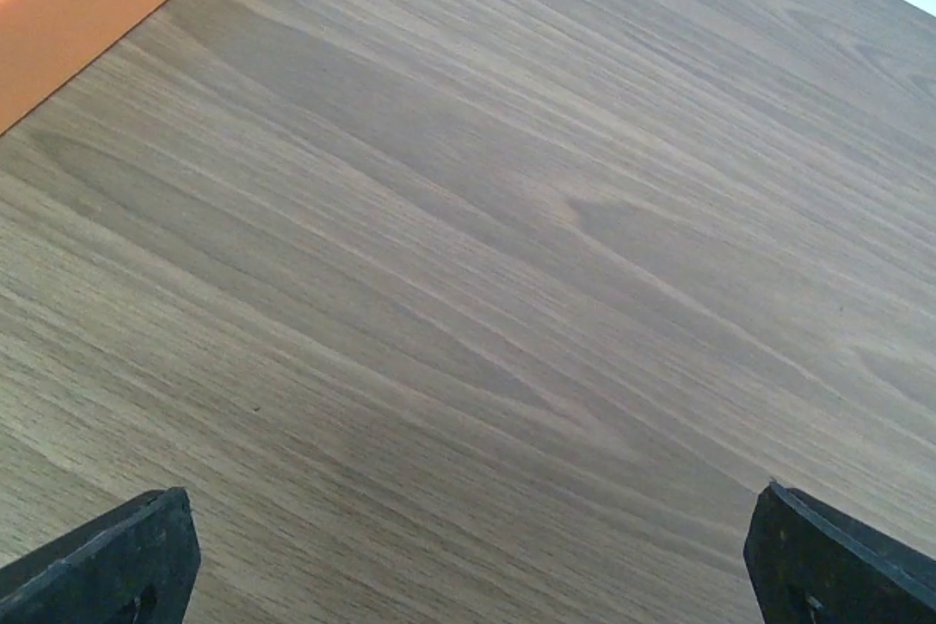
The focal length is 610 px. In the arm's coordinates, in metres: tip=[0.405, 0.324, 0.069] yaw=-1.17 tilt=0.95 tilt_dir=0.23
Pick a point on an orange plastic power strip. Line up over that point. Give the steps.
Orange plastic power strip: pixel (54, 5)
Spot straight below the gripper: (421, 558)
Offset right in the image ≈ -0.107 m
Offset up in the image ≈ 0.134 m
Image right, in the arm's axes = (cos(yaw), sin(yaw)) = (cos(-1.17), sin(-1.17)) = (0.390, -0.921)
Image up, in the arm's axes = (-sin(yaw), cos(yaw)) = (0.921, 0.390)
Move = offset right × image right + offset up × image up = -0.107 × (0.390, -0.921) + 0.134 × (0.921, 0.390) = (0.082, 0.151) m
Target = tip + move = (0.405, 0.324) + (0.082, 0.151) = (0.487, 0.475) m
Length of the move = √(0.082² + 0.151²) = 0.172 m
Lined up before the move (within 0.02 m)? 0.172 ≥ 0.02, so no
